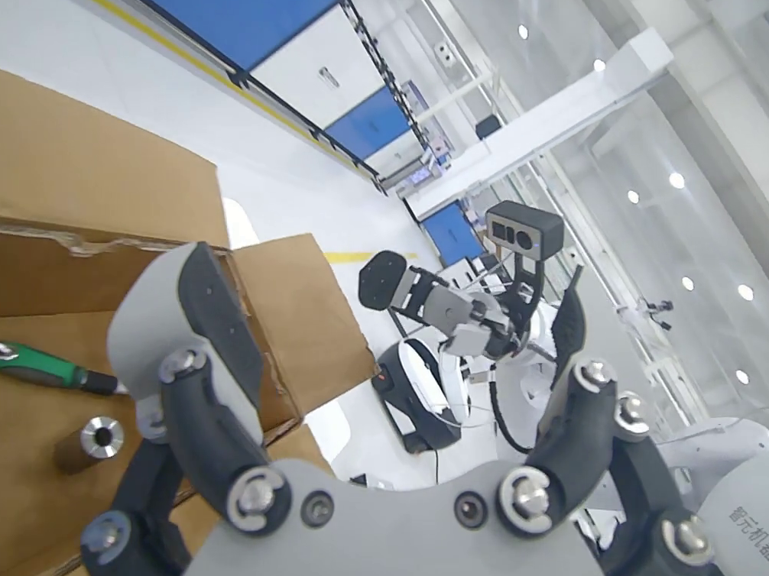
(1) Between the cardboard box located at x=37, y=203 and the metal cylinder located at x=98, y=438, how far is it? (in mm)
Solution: About 219 millimetres.
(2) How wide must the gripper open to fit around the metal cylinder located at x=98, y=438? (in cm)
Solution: About 3.5 centimetres.
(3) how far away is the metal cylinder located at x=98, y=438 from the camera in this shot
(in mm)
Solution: About 324 millimetres.
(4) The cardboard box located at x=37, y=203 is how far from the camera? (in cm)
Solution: About 26.9 centimetres.
